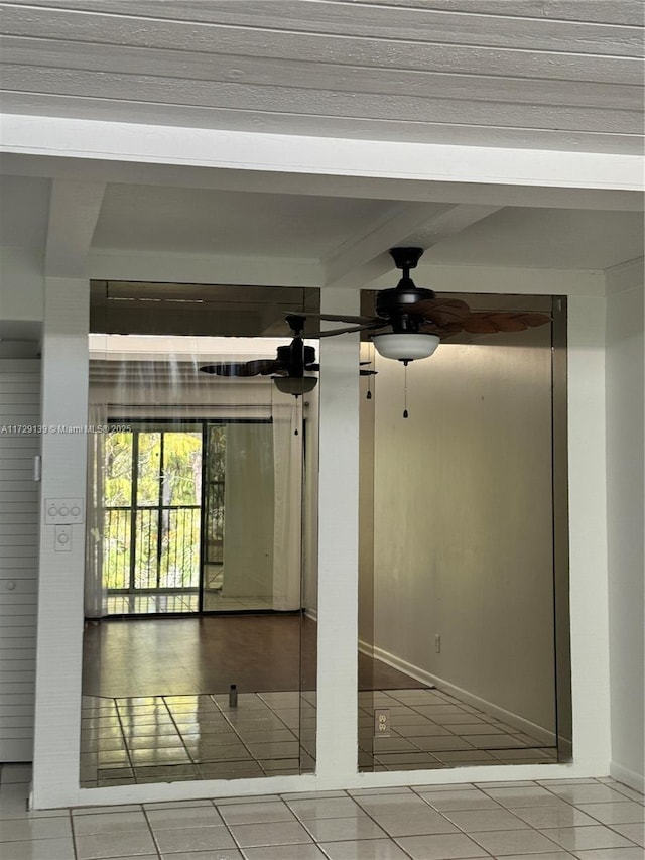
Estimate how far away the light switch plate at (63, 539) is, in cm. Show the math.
Opposite edges: (63, 525), (63, 552)
Real size ≈ 12.3 cm
Size in pixels = 552 − 525 = 27 px
Focal length ≈ 980 px
Distance from the camera = focal length × real size ÷ size in pixels = 980 × 12.3 ÷ 27 = 446.4 cm
